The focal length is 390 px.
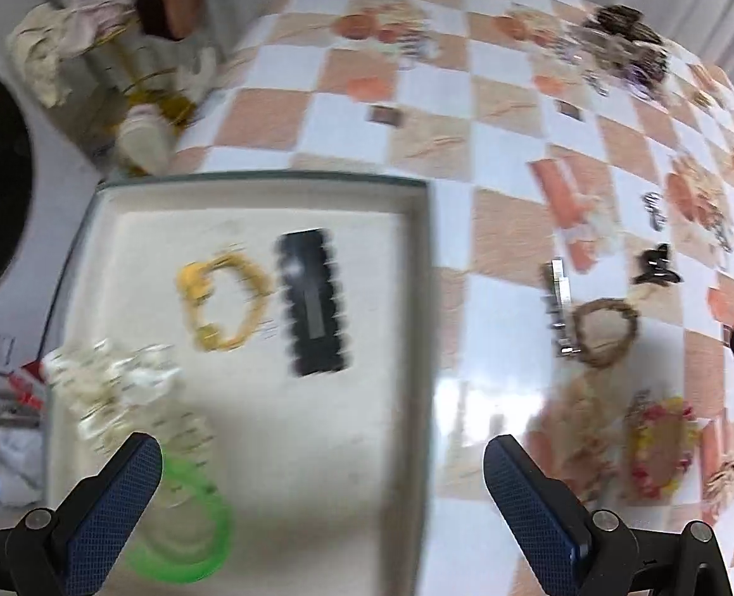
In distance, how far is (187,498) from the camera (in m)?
0.17

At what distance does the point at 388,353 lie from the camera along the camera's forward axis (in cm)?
21.2

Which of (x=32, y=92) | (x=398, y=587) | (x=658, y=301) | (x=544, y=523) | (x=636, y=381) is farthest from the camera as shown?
(x=32, y=92)

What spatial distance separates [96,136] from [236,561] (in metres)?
1.29

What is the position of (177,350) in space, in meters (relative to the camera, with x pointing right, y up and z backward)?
(-0.109, -0.029, -0.204)

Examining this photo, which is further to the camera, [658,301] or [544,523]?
[658,301]

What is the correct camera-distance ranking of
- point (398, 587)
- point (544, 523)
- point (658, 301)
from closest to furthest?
point (544, 523)
point (398, 587)
point (658, 301)

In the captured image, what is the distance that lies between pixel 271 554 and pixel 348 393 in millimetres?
100

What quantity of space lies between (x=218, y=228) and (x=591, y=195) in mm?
275

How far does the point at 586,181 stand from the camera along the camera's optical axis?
0.27 m

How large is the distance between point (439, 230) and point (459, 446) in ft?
0.43

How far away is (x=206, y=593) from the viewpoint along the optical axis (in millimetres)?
161

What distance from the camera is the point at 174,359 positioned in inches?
7.98

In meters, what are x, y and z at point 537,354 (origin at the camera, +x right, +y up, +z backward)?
(0.105, -0.033, -0.222)

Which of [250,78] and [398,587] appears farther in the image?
[250,78]

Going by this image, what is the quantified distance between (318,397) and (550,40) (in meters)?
0.44

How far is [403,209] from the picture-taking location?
0.24m

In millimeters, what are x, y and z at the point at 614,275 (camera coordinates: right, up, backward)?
(181, 19, -243)

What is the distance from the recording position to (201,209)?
23.5cm

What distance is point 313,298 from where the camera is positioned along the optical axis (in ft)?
0.70

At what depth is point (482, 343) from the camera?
0.22 m

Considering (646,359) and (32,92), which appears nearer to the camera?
(646,359)

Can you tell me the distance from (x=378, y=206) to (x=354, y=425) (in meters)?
0.13
